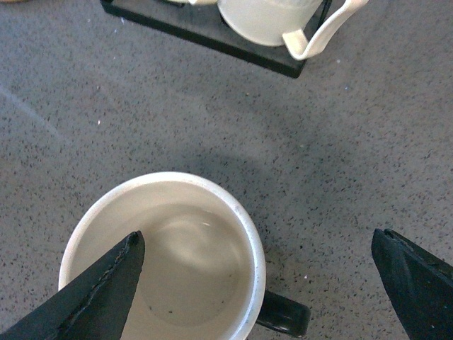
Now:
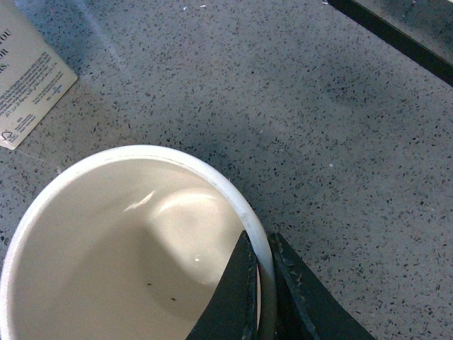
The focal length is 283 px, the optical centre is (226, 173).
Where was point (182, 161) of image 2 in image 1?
moved
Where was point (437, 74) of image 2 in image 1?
[225, 53]
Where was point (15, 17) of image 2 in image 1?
out of view
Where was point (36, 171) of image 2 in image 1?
out of view
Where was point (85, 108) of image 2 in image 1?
out of view
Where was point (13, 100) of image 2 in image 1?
out of view
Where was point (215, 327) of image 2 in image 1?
on the gripper
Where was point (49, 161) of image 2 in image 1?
out of view
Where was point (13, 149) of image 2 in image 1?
out of view
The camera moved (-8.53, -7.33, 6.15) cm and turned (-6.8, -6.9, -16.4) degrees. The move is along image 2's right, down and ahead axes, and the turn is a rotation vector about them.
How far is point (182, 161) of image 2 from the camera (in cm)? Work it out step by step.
Same point in image 1: it moved, so can't triangulate
Estimated depth ≈ 9.2 cm
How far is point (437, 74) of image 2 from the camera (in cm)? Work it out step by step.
Same point in image 1: (225, 53)
Lens distortion: small
Without the rotation = (225, 53) rotated by (6.8, 6.9, 16.4) degrees = (301, 19)
Disparity in x = 301 - 437 = -136 px
Pixels from centre = 301 - 226 = 75 px
Depth = (focal length · move right - pixels from centre · move ahead) / disparity = (283 · (-8.53) - 75 · 6.15) / (-136) = (-2413.99 - 461.25) / (-136) = -2875.24 / (-136) = 21.1 cm
